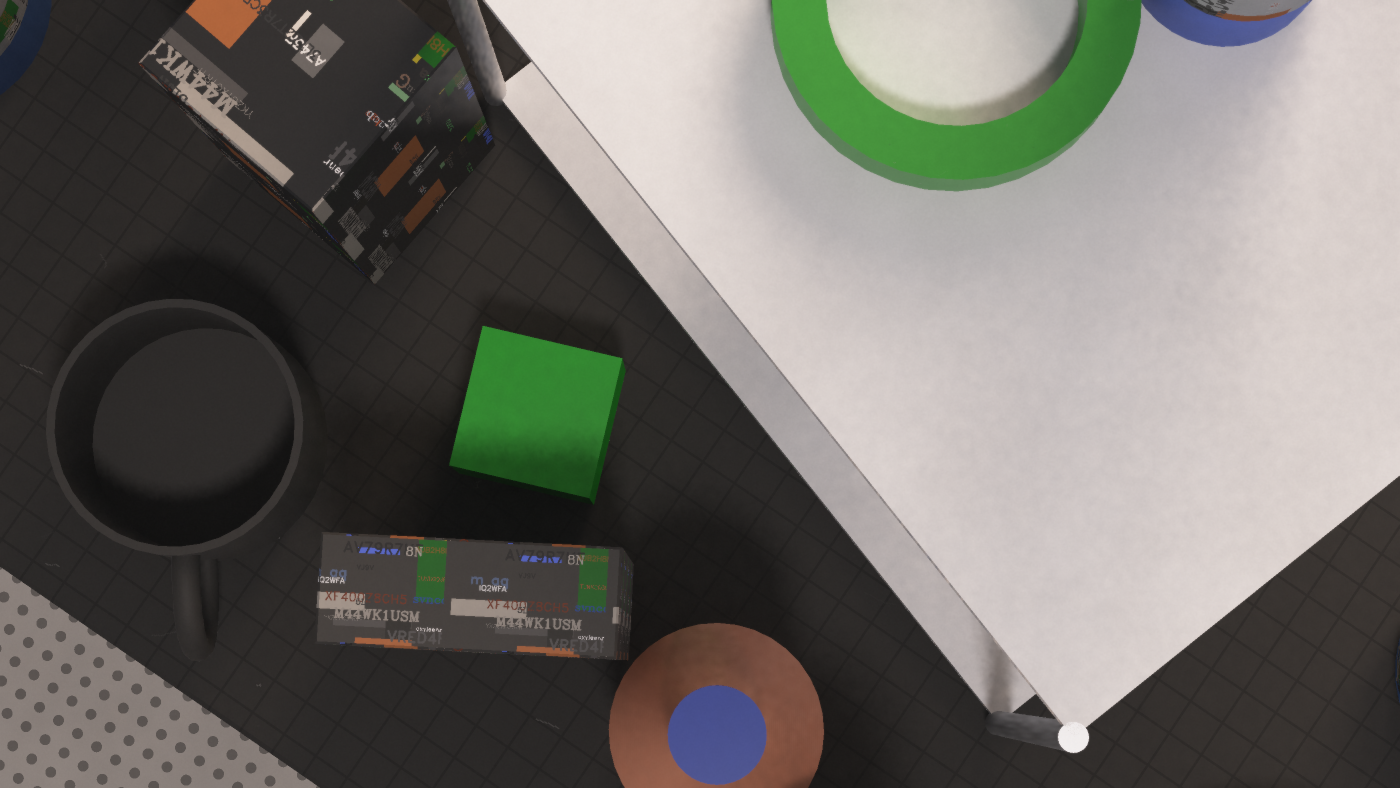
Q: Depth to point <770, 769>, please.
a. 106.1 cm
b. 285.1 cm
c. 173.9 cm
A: a
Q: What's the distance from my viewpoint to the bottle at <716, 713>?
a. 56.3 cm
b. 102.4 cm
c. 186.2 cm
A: b
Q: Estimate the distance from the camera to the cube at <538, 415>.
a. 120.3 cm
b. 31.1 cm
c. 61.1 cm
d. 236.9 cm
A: a
